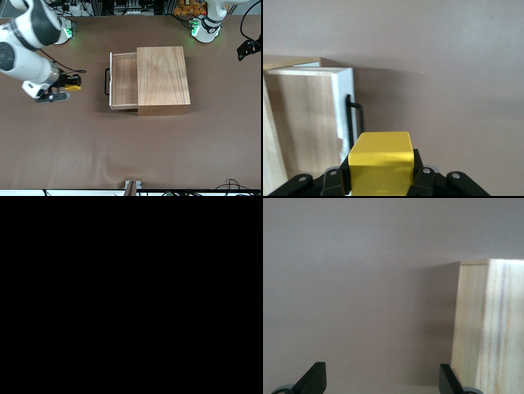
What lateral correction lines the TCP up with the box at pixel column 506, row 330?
Maybe 23.4 centimeters right.
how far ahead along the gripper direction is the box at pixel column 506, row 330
That'd be 22.2 centimeters.
